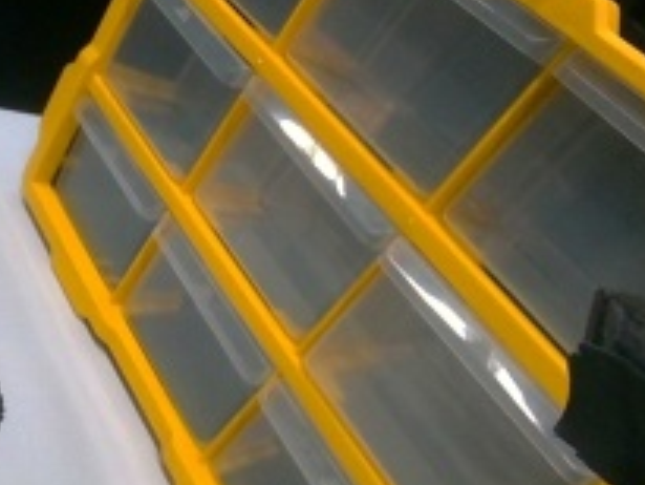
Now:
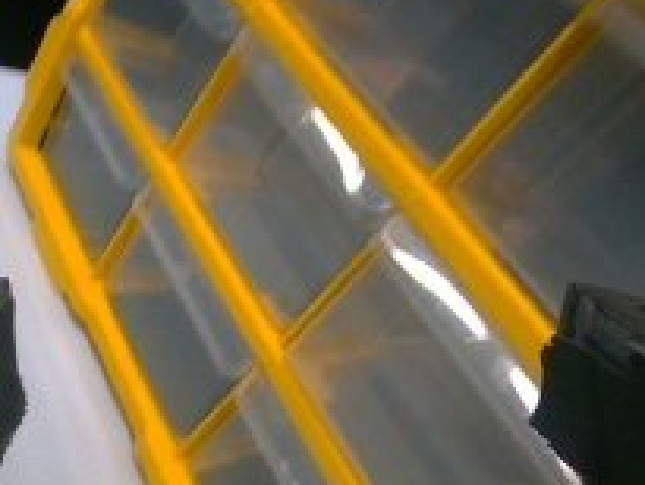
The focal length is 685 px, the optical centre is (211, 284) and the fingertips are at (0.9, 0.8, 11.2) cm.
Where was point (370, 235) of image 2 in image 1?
[376, 255]
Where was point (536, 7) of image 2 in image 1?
[505, 63]
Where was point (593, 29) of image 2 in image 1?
[552, 84]
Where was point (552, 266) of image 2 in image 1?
[529, 276]
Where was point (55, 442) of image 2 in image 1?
[83, 453]
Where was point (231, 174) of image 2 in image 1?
[237, 205]
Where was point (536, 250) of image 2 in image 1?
[514, 263]
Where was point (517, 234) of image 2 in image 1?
[497, 250]
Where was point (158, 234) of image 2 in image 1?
[177, 260]
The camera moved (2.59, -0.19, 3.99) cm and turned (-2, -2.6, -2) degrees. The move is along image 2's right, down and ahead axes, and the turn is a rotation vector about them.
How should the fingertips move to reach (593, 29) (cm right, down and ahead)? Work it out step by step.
In image 1: (552, 84)
Lens distortion: small
Corrected for the turn = (552, 84) rotated by (2, 2.6, 2) degrees = (603, 66)
Parallax in y = 66 − 29 = 37 px
Pixels from centre = 66 − 284 = -218 px
Depth = (focal length × move down − pixels from centre × move ahead) ÷ parallax = (685 × (-0.19) − (-218) × 3.99) ÷ 37 = (-130.15 − (-869.82)) ÷ 37 = 739.67 ÷ 37 = 20.0 cm
Right of the camera ≈ 11.3 cm
Down from the camera ≈ -7.5 cm
From the fingertips = (right, down, depth) − fingertips = (11.3, -7.5, 20.0) − (0.9, 0.8, 11.2) = (10.4, -8.3, 8.8) cm
Between the fingers? no
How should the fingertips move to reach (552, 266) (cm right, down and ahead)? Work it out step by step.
In image 1: (529, 276)
Lens distortion: small
Corrected for the turn = (529, 276) rotated by (2, 2.6, 2) degrees = (568, 264)
Parallax in x = 568 − 552 = 16 px
Pixels from centre = 568 − 211 = 357 px
Depth = (focal length × move right − pixels from centre × move ahead) ÷ parallax = (685 × 2.59 − 357 × 3.99) ÷ 16 = (1774.15 − 1424.43) ÷ 16 = 349.72 ÷ 16 = 21.9 cm
Right of the camera = (x − centre x) × depth ÷ focal length = (552 − 211) × 21.9 ÷ 685 = 10.9 cm
Down from the camera = (y − centre y) × depth ÷ focal length = (266 − 284) × 21.9 ÷ 685 = -0.6 cm
From the fingertips = (right, down, depth) − fingertips = (10.9, -0.6, 21.9) − (0.9, 0.8, 11.2) = (10.0, -1.4, 10.7) cm
Between the fingers? no
